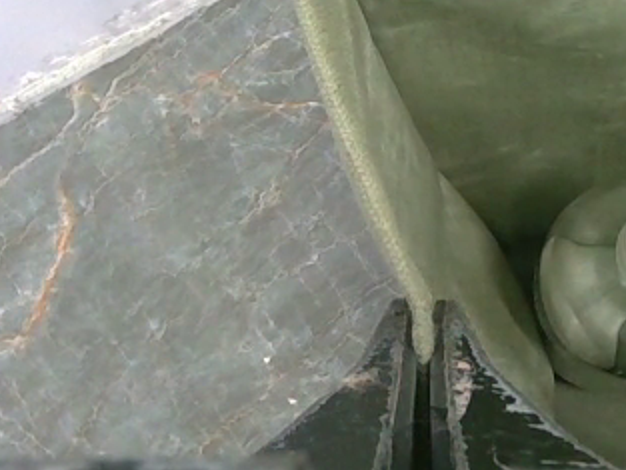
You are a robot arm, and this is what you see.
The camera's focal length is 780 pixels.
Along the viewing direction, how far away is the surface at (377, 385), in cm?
approximately 10.0 cm
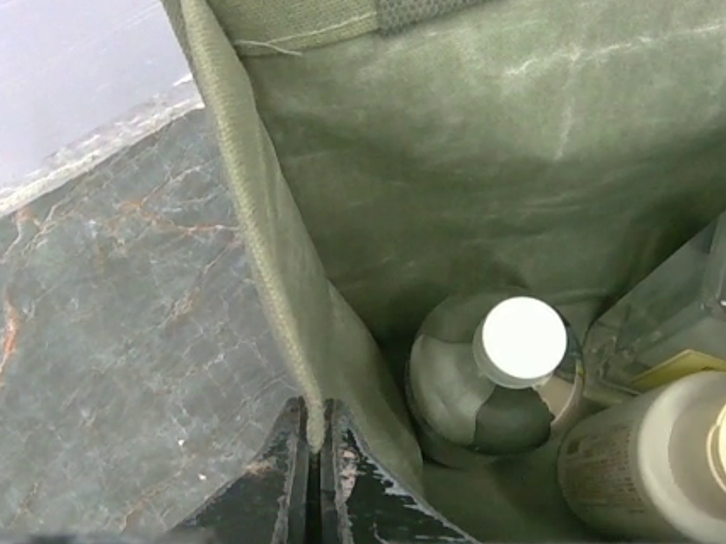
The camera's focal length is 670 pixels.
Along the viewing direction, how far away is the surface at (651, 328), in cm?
approximately 28.7 cm
